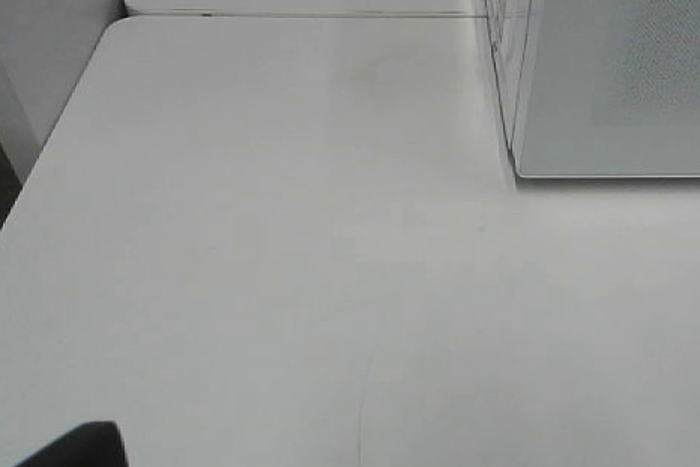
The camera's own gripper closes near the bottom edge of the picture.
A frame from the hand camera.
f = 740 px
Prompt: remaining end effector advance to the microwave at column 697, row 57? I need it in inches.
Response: 14.7 in.

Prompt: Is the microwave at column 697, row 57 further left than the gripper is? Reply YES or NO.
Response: NO.

